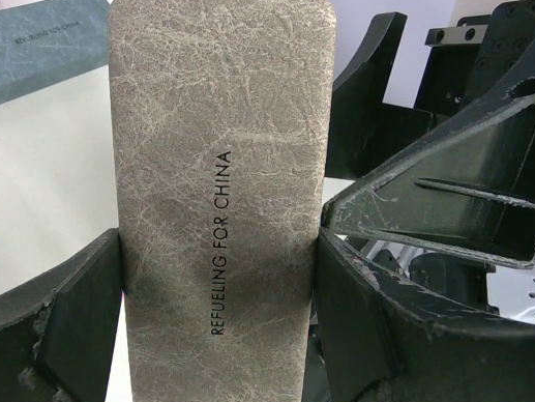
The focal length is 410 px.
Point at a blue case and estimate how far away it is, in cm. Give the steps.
Pixel: (22, 47)
Opposite edges: (20, 6), (39, 89)
Size in pixels = sqrt((39 - 20)^2 + (89 - 6)^2) = 85 px
Physical size ≈ 7.4 cm
Depth = focal length * physical size / size in pixels = 410 * 7.4 / 85 = 35.7 cm
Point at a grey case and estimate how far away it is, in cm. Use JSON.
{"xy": [218, 207], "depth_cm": 12.2}
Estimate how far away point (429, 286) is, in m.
0.406
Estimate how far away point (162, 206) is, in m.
0.122
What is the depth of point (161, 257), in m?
0.126
